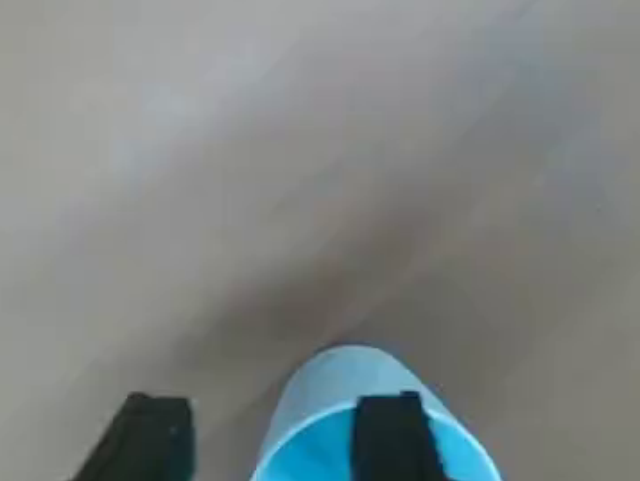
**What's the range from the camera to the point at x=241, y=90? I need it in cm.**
I'd estimate 26.1 centimetres.

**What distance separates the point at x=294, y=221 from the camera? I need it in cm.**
Looks like 27.0 centimetres.

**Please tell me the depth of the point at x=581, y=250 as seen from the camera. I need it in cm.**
Roughly 27.7 centimetres.

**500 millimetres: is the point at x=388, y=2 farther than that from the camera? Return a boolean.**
false

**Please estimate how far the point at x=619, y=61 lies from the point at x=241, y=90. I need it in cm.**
That's roughly 14.7 centimetres.

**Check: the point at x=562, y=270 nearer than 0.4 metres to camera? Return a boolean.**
true

